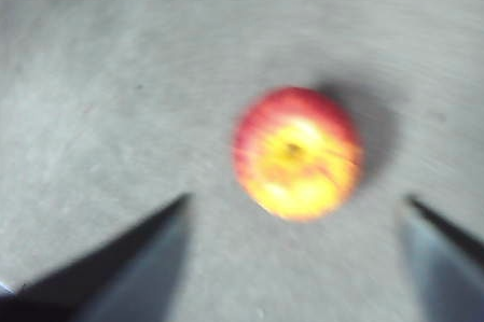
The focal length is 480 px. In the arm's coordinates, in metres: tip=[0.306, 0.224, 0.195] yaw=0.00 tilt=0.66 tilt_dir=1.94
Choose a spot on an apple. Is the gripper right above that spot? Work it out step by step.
Apple: pixel (298, 153)
Where the gripper would land: (376, 220)
Offset right in the picture ≈ -0.037 m
Offset up in the picture ≈ 0.036 m
Picture right, in the arm's axes = (cos(yaw), sin(yaw)) = (cos(0.00), sin(0.00)) = (1.000, 0.000)
Picture up, in the arm's axes = (-sin(yaw), cos(yaw)) = (0.000, 1.000)
Move = offset right × picture right + offset up × picture up = -0.037 × (1.000, 0.000) + 0.036 × (0.000, 1.000) = (-0.037, 0.036) m
New position = tip + move = (0.306, 0.224) + (-0.037, 0.036) = (0.269, 0.260) m
Distance to move = √((-0.037)² + 0.036²) = 0.052 m
Lined up (within 0.02 m)? 0.052 ≥ 0.02, so no
